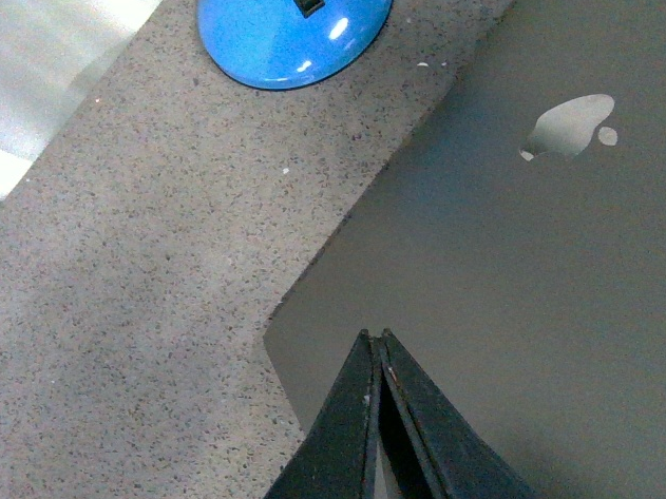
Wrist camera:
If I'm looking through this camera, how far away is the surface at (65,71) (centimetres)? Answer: About 33.2 centimetres
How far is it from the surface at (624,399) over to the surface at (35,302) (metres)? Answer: About 0.358 metres
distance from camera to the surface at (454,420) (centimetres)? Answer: About 7.0 centimetres
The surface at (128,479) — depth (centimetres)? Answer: About 24.4 centimetres
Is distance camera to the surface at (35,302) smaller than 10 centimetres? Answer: No
